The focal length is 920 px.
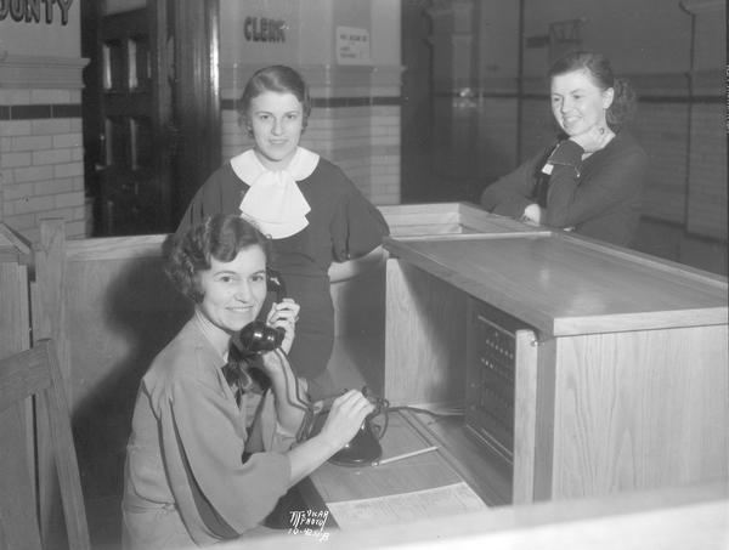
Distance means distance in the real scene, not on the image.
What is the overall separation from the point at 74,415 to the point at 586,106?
4.22ft

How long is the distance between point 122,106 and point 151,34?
477 millimetres

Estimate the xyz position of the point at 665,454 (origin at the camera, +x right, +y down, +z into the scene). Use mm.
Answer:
(327, 196, 1007)

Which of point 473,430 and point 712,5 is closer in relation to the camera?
point 473,430

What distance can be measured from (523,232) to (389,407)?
0.39m

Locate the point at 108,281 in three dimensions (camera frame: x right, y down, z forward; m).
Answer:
(-0.53, 0.01, 1.93)

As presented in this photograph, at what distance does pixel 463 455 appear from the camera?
4.58ft

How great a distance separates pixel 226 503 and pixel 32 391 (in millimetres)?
275

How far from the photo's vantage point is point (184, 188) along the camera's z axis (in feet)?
13.2

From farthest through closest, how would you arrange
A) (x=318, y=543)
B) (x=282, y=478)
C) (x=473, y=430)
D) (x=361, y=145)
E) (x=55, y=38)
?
(x=361, y=145)
(x=55, y=38)
(x=473, y=430)
(x=282, y=478)
(x=318, y=543)

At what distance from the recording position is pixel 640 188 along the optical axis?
6.37ft

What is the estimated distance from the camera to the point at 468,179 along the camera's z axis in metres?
9.91

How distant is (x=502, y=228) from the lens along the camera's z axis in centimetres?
196

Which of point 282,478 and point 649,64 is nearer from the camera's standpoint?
point 282,478

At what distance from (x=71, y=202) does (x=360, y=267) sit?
5.86 ft

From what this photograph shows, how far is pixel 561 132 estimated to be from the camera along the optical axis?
2168mm

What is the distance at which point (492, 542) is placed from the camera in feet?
1.07

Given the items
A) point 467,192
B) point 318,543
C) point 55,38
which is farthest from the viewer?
point 467,192

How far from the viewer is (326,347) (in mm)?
2021

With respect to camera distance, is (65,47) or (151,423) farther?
(65,47)

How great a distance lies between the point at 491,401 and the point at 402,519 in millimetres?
297

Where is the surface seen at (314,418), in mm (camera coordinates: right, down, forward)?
(-80, 227, 1466)

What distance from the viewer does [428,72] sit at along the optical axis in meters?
10.3
